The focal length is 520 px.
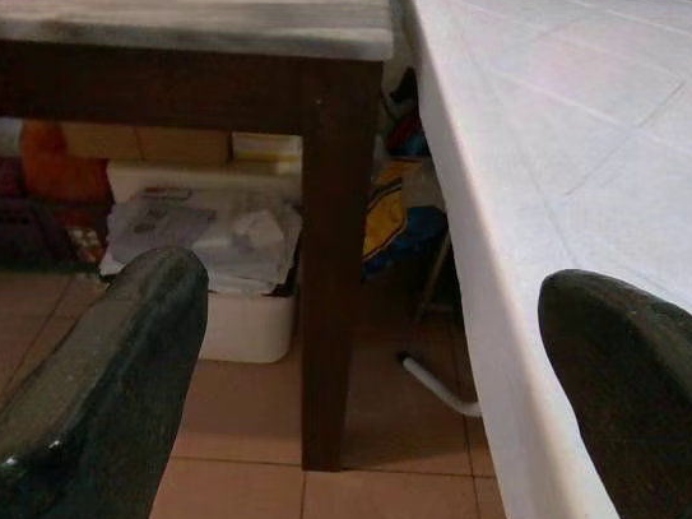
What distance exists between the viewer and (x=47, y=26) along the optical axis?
1.153 ft

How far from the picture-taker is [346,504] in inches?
32.94

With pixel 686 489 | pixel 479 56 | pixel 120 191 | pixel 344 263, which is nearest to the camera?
pixel 686 489

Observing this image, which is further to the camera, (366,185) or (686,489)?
(366,185)

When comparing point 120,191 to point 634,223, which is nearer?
point 634,223

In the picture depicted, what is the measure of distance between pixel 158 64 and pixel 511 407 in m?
0.343

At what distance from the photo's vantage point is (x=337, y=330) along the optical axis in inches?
23.38

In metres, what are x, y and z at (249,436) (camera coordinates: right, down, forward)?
(-0.172, 0.313, 0.910)

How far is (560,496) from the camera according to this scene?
0.121 m

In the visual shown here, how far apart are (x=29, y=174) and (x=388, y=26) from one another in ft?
3.045

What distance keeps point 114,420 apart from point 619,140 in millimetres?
271

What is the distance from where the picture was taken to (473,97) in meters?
0.291

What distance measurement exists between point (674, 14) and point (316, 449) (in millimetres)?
716

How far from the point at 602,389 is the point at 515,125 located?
210mm

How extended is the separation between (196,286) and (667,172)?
9.18 inches

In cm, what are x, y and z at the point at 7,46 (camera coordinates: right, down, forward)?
(-24.5, -15.4, 36.1)

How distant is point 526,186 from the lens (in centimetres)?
22.0

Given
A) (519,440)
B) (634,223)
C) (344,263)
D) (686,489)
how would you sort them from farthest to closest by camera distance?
(344,263)
(634,223)
(519,440)
(686,489)

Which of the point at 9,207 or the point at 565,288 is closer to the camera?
the point at 565,288

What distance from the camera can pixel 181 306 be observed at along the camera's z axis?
8.5 centimetres

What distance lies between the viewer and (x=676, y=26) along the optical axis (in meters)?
0.432

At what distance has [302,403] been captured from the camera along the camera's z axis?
716mm

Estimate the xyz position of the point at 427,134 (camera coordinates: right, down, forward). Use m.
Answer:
(0.050, -0.078, 0.317)
